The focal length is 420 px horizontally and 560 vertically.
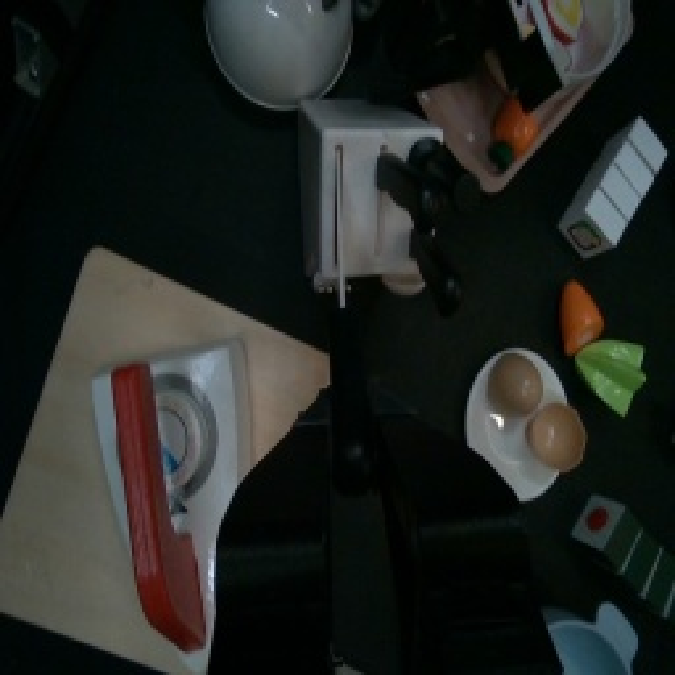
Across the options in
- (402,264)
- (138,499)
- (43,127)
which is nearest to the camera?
(138,499)

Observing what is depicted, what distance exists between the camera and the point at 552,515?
0.37 metres

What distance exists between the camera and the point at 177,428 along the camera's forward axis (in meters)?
0.19

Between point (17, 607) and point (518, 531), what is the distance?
0.832ft

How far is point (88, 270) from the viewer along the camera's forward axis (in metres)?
0.22

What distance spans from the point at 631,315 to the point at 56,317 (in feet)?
1.66

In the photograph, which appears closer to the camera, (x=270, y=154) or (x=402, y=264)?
(x=402, y=264)

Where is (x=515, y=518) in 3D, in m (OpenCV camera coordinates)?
(0.031, 0.024, 0.073)

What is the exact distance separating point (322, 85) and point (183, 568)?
295mm

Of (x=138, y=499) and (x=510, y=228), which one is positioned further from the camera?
(x=510, y=228)

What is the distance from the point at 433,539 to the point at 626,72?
0.48m

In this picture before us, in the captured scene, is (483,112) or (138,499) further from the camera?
(483,112)

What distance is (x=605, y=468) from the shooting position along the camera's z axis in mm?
381

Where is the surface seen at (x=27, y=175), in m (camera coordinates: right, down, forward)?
(-0.245, -0.098, 0.322)

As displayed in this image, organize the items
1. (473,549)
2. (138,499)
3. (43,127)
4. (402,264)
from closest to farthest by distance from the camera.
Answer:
(473,549) → (138,499) → (402,264) → (43,127)

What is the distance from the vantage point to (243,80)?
13.14 inches

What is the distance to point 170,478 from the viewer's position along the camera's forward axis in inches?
7.48

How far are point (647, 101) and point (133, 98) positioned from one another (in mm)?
478

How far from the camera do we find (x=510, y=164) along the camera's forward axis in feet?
1.20

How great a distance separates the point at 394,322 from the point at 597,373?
0.18 metres

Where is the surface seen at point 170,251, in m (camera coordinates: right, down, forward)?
(-0.138, -0.055, 0.337)

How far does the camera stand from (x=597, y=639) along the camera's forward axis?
1.053 feet

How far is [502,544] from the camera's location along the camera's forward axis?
0.07m
